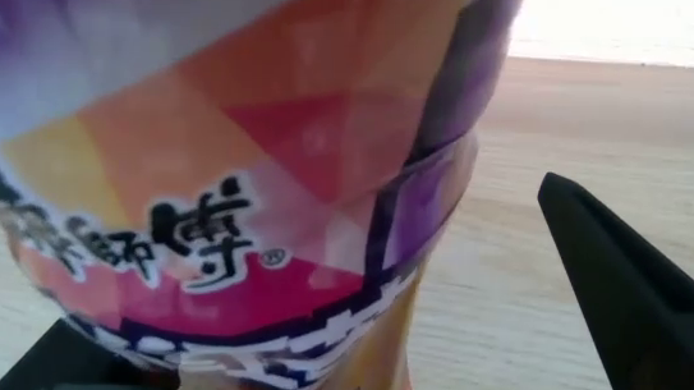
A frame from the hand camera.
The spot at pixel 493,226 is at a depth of 23.0 cm.
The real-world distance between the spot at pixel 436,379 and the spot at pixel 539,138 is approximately 19.1 cm.
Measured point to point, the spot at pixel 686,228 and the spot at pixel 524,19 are 22.3 cm apart.
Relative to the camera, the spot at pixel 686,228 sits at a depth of 22.1 cm.
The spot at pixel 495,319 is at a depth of 18.9 cm.
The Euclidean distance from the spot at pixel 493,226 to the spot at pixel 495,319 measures 5.9 cm.
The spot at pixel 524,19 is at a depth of 36.3 cm.
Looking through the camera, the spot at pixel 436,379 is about 17.1 cm away.
